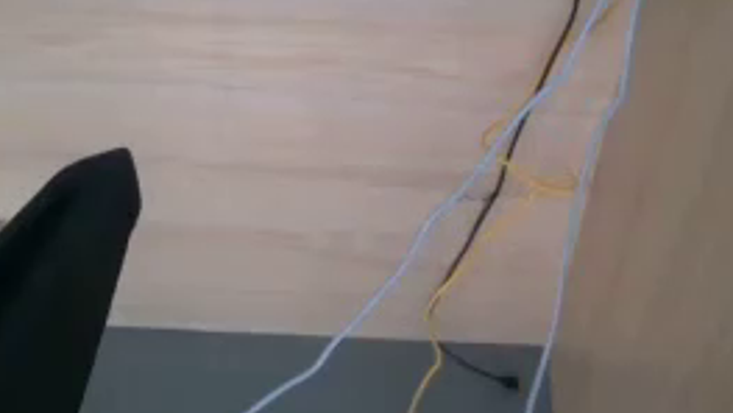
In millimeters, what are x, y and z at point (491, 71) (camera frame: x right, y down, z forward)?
(134, -139, 969)

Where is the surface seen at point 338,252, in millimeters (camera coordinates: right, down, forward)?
(-30, 60, 1191)

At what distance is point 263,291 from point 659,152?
0.629 meters

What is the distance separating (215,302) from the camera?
1.283 meters

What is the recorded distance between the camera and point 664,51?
79.2 cm

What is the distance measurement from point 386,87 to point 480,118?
0.110m

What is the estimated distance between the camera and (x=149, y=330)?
1.328 meters

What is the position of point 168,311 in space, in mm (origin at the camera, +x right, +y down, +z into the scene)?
(-265, 145, 1308)

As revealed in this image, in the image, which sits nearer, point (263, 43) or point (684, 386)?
point (684, 386)

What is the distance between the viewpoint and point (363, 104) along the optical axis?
3.336ft

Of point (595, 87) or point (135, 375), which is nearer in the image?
point (595, 87)

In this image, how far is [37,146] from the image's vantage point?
3.635ft

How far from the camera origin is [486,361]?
1.272 metres

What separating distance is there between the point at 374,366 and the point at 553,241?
0.311 metres

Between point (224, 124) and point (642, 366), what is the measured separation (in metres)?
0.523

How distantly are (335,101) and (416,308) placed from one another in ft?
1.182

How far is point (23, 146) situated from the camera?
43.69 inches

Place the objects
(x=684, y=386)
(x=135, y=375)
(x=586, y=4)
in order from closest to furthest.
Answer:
(x=684, y=386) < (x=586, y=4) < (x=135, y=375)

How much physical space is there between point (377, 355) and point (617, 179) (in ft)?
1.583

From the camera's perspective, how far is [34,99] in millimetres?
1055

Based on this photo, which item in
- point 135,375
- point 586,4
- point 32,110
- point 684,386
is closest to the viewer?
point 684,386

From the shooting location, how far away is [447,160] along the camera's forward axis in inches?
41.83

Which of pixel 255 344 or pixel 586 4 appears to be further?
pixel 255 344
